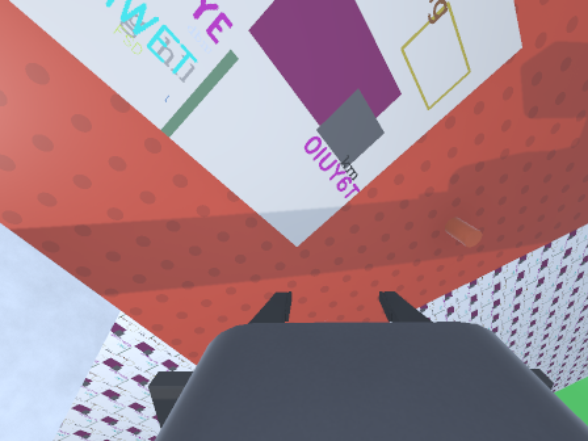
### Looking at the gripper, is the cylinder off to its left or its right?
Right

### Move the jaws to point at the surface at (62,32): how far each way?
Left by 135 mm, then up by 123 mm

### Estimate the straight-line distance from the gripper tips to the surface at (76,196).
179 mm

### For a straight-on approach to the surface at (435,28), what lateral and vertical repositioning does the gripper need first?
Right by 68 mm, then up by 143 mm

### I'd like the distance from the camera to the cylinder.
242 mm

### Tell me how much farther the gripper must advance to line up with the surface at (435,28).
93 mm

